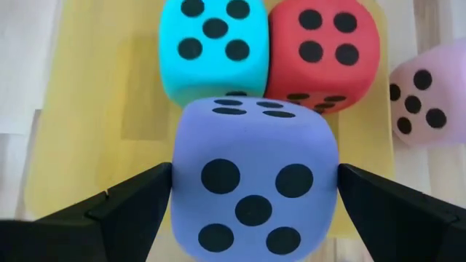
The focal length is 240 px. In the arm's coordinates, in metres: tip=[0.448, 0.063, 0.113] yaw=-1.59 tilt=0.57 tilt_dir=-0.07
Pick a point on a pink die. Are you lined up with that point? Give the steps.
Pink die: at (427, 79)
Going straight down, the gripper lands at: (257, 171)
Gap right in the picture ≈ 0.142 m
Gap up in the picture ≈ 0.073 m
Picture right, in the arm's axes = (cos(yaw), sin(yaw)) = (cos(-1.59), sin(-1.59)) = (-0.019, -1.000)
Picture up, in the arm's axes = (-sin(yaw), cos(yaw)) = (1.000, -0.019)
Move = gap right * picture right + gap up * picture up = 0.142 * (-0.019, -1.000) + 0.073 * (1.000, -0.019) = (0.070, -0.143) m
Target = tip + move = (0.448, 0.063) + (0.070, -0.143) = (0.518, -0.080) m
Distance to move = sqrt(0.070^2 + (-0.143)^2) = 0.159 m
Lined up (within 0.02 m)? 0.159 >= 0.02, so no
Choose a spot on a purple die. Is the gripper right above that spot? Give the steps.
Purple die: at (256, 152)
Going straight down, the gripper lands at: (257, 171)
Gap right in the picture ≈ -0.001 m
Gap up in the picture ≈ 0.008 m
Picture right, in the arm's axes = (cos(yaw), sin(yaw)) = (cos(-1.59), sin(-1.59)) = (-0.019, -1.000)
Picture up, in the arm's axes = (-sin(yaw), cos(yaw)) = (1.000, -0.019)
Move = gap right * picture right + gap up * picture up = -0.001 * (-0.019, -1.000) + 0.008 * (1.000, -0.019) = (0.008, 0.001) m
Target = tip + move = (0.448, 0.063) + (0.008, 0.001) = (0.456, 0.064) m
Distance to move = sqrt(0.008^2 + 0.001^2) = 0.008 m
Lined up (within 0.02 m)? 0.008 < 0.02, so yes
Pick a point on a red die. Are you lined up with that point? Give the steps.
Red die: at (324, 33)
Going straight down, the gripper lands at: (257, 171)
Gap right in the picture ≈ 0.054 m
Gap up in the picture ≈ 0.098 m
Picture right, in the arm's axes = (cos(yaw), sin(yaw)) = (cos(-1.59), sin(-1.59)) = (-0.019, -1.000)
Picture up, in the arm's axes = (-sin(yaw), cos(yaw)) = (1.000, -0.019)
Move = gap right * picture right + gap up * picture up = 0.054 * (-0.019, -1.000) + 0.098 * (1.000, -0.019) = (0.097, -0.056) m
Target = tip + move = (0.448, 0.063) + (0.097, -0.056) = (0.545, 0.007) m
Distance to move = sqrt(0.097^2 + (-0.056)^2) = 0.112 m
Lined up (within 0.02 m)? 0.112 >= 0.02, so no
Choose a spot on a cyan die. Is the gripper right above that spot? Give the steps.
Cyan die: at (212, 30)
Going straight down, the gripper lands at: (257, 171)
Gap right in the picture ≈ -0.024 m
Gap up in the picture ≈ 0.098 m
Picture right, in the arm's axes = (cos(yaw), sin(yaw)) = (cos(-1.59), sin(-1.59)) = (-0.019, -1.000)
Picture up, in the arm's axes = (-sin(yaw), cos(yaw)) = (1.000, -0.019)
Move = gap right * picture right + gap up * picture up = -0.024 * (-0.019, -1.000) + 0.098 * (1.000, -0.019) = (0.098, 0.022) m
Target = tip + move = (0.448, 0.063) + (0.098, 0.022) = (0.546, 0.085) m
Distance to move = sqrt(0.098^2 + 0.022^2) = 0.100 m
Lined up (within 0.02 m)? 0.100 >= 0.02, so no
